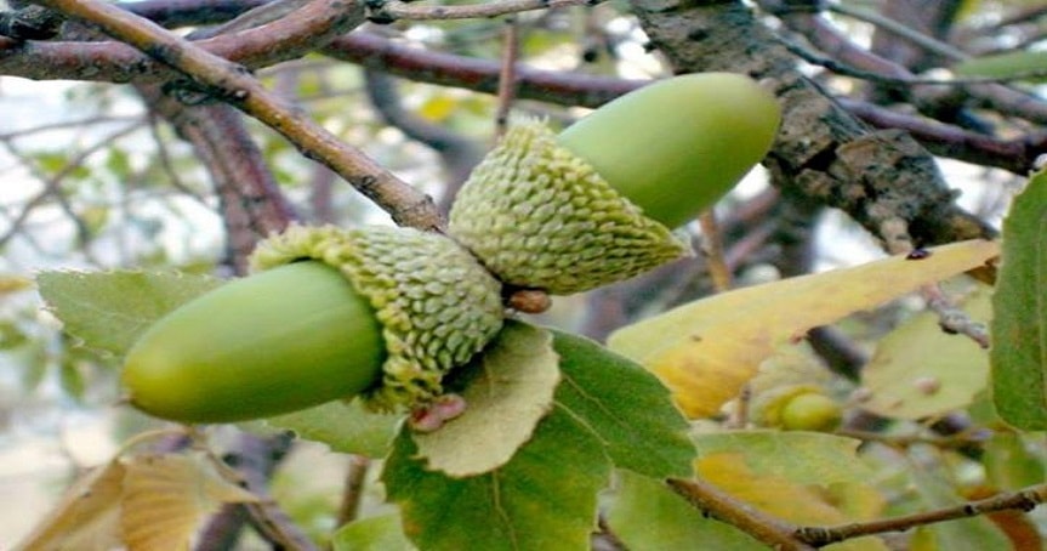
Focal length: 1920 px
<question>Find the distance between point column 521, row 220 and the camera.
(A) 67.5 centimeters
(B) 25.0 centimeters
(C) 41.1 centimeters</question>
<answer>B</answer>
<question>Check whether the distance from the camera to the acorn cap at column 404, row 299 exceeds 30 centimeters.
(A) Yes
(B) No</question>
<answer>B</answer>
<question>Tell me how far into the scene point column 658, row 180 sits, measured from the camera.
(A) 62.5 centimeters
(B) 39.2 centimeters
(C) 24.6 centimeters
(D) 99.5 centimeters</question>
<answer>C</answer>
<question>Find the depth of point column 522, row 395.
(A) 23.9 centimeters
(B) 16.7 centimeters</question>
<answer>A</answer>
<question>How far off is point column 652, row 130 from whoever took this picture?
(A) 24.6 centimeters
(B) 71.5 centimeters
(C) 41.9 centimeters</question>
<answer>A</answer>
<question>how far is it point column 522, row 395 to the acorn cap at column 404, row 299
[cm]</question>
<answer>1.9 centimeters.</answer>
